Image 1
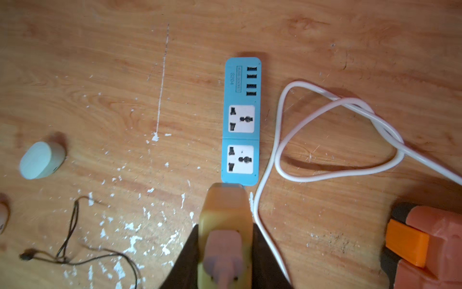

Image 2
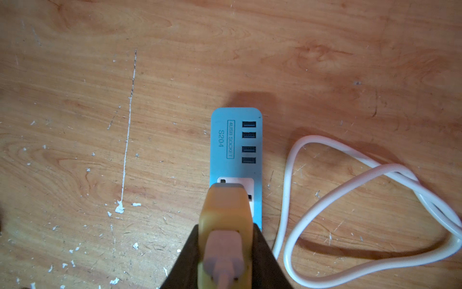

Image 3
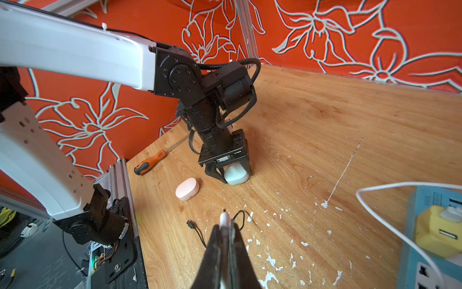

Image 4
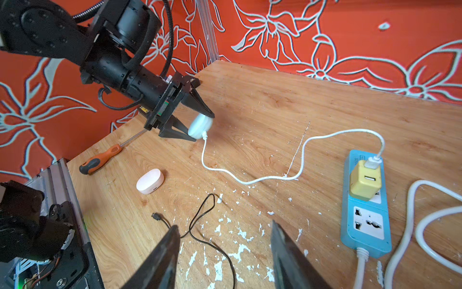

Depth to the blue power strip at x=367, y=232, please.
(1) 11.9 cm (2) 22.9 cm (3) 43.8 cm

(2) 22.9 cm

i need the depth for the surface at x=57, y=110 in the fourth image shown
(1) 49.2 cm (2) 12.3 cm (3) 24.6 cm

(1) 49.2 cm

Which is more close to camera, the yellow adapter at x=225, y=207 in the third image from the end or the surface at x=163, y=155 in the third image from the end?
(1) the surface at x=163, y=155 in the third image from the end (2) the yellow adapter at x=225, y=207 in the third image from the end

(2) the yellow adapter at x=225, y=207 in the third image from the end

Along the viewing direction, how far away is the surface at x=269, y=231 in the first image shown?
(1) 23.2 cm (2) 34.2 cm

(1) 23.2 cm

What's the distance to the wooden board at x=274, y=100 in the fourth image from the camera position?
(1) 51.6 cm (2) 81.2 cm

(1) 51.6 cm

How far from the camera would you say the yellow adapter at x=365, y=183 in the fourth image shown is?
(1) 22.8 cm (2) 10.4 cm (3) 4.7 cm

(1) 22.8 cm

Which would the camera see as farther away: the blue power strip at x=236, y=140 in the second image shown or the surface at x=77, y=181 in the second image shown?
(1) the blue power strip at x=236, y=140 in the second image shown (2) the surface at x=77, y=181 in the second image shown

(2) the surface at x=77, y=181 in the second image shown

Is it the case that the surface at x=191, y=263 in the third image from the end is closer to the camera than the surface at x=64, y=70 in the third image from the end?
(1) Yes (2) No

(1) Yes

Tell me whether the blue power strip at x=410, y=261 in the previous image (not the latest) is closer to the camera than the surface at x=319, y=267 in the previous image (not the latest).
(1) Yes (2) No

(1) Yes

